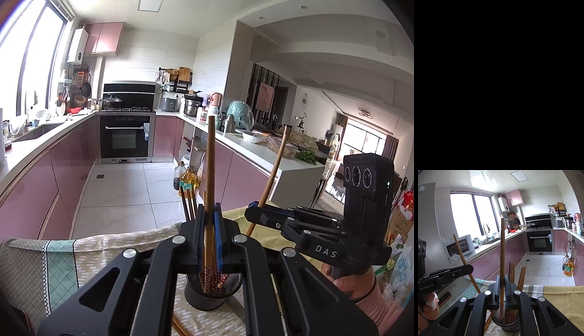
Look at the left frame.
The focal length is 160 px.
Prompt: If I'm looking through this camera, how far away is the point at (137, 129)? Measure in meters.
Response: 2.069 meters

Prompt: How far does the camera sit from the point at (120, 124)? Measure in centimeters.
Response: 192.4 centimeters

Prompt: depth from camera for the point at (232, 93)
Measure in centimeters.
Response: 173.4 centimeters

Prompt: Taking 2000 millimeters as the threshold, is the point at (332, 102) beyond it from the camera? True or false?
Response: true

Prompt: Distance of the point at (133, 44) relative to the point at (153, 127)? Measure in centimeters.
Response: 158.1 centimeters

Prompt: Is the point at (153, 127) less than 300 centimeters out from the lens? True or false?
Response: true

